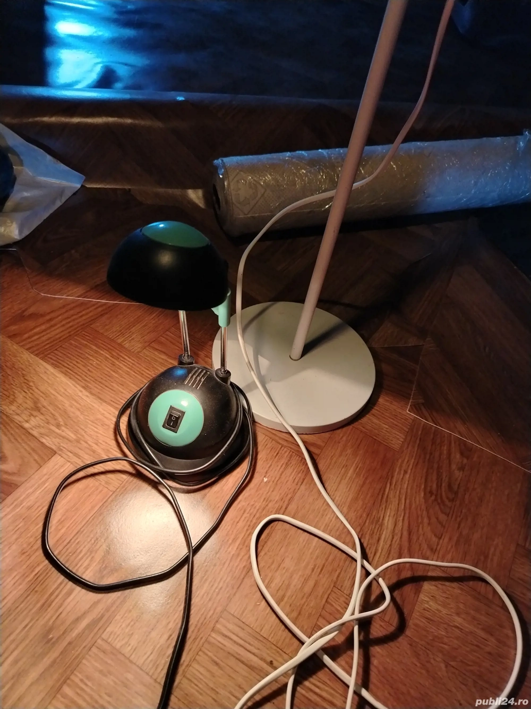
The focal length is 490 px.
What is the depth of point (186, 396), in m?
0.377
